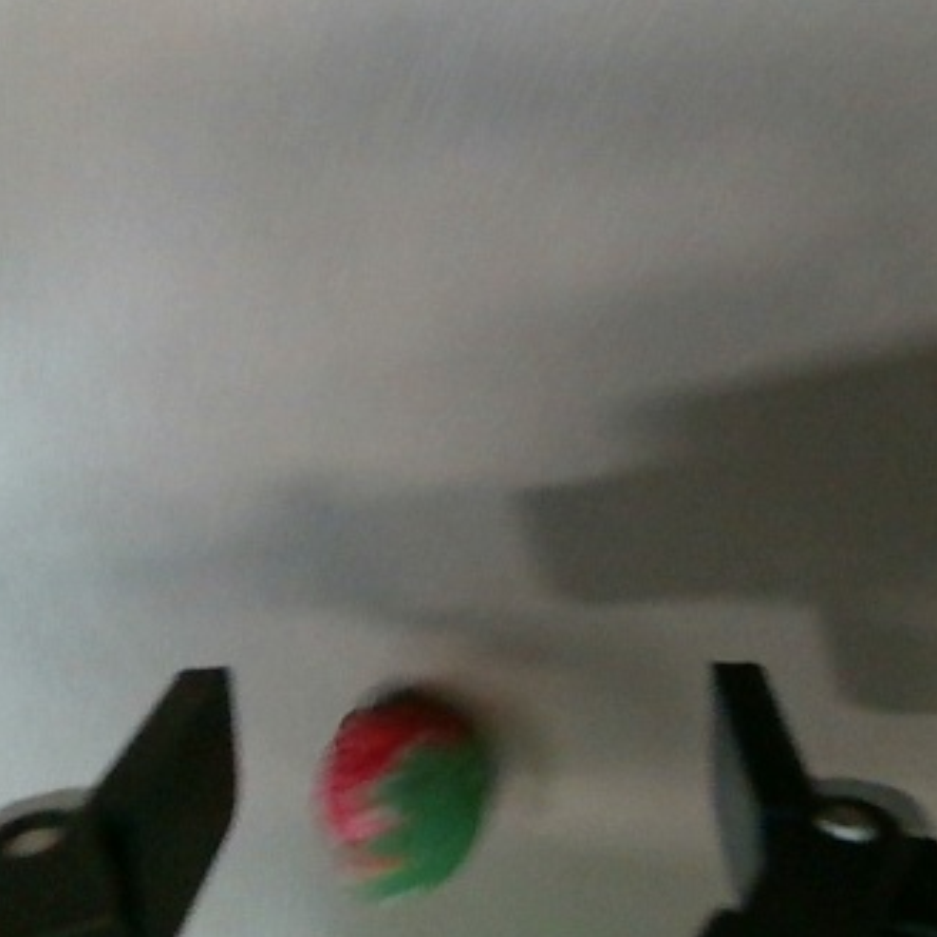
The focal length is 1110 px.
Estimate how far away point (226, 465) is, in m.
0.214
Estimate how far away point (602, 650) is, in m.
0.186
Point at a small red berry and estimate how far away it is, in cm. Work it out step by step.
Location: (402, 784)
Edge pixels: (367, 701), (453, 871)
Size in pixels = √((453 - 367)² + (871 - 701)²) = 191 px
Physical size ≈ 3.4 cm
Distance = focal length × physical size / size in pixels = 1110 × 3.4 / 191 = 19.8 cm
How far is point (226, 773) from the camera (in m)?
0.150
